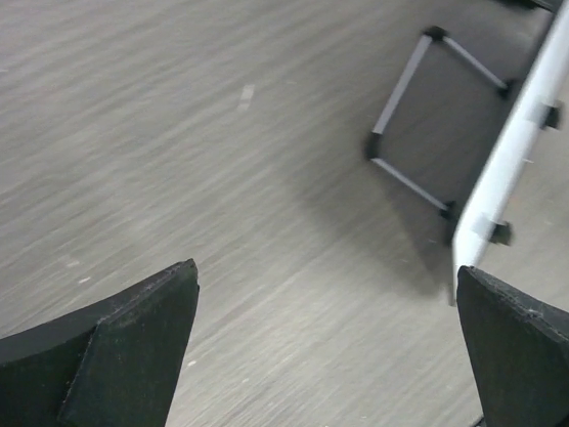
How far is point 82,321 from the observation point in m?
0.099

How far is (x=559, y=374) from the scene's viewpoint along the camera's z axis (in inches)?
3.01

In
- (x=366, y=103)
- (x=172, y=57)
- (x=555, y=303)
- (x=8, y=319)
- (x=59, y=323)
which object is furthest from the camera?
(x=555, y=303)

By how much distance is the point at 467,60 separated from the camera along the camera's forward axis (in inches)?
16.95

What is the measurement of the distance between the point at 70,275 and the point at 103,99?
0.442ft

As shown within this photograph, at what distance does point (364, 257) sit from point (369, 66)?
0.177m

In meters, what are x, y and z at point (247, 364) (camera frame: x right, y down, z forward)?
(-0.030, 0.123, 0.365)

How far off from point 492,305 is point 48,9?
0.376 meters

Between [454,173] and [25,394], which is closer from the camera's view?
[25,394]

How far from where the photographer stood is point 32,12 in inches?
13.69

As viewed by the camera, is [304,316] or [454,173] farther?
[454,173]

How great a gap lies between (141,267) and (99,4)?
0.674 feet

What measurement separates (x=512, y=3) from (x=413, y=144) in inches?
7.96

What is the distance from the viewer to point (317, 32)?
0.397 metres

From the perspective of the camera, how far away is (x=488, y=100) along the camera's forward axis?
17.09 inches

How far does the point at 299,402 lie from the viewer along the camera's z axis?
1.224 feet

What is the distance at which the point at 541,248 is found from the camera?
439 millimetres

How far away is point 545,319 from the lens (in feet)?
0.287

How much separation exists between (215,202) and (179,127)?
0.066 m

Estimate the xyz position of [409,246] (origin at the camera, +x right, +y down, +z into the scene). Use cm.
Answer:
(11.8, 3.1, 40.4)

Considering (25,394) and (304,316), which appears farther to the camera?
(304,316)

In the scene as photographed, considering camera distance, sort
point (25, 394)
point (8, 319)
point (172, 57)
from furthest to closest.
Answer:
1. point (172, 57)
2. point (8, 319)
3. point (25, 394)

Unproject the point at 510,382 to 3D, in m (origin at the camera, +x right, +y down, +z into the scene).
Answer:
(0.054, 0.040, 0.099)
